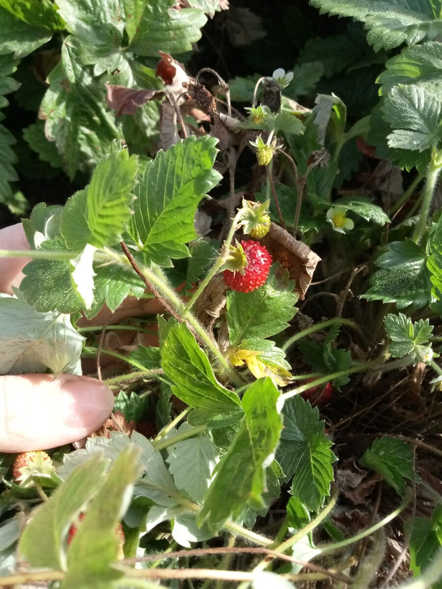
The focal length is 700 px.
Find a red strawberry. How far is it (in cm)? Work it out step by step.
Pixel: (117, 532)
Endpoints: (69, 527), (124, 541)
Size in pixels = √((124 − 69)² + (541 − 527)²) = 57 px
True size ≈ 1.4 cm
Depth = focal length × true size ÷ size in pixels = 700 × 1.4 ÷ 57 = 17.2 cm
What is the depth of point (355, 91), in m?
0.268
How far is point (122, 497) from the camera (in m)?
0.122
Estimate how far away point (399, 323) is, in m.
0.186
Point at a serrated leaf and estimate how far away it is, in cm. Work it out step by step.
Pixel: (245, 458)
Endpoints: (217, 530), (273, 384)
Size in pixels = √((273 − 217)² + (530 − 384)²) = 156 px
True size ≈ 3.5 cm
Depth = focal length × true size ÷ size in pixels = 700 × 3.5 ÷ 156 = 15.7 cm
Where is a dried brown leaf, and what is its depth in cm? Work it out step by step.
Pixel: (291, 256)
Endpoints: (270, 224), (310, 282)
Size in pixels = √((310 − 270)² + (282 − 224)²) = 70 px
True size ≈ 2.0 cm
Depth = focal length × true size ÷ size in pixels = 700 × 2.0 ÷ 70 = 20.0 cm
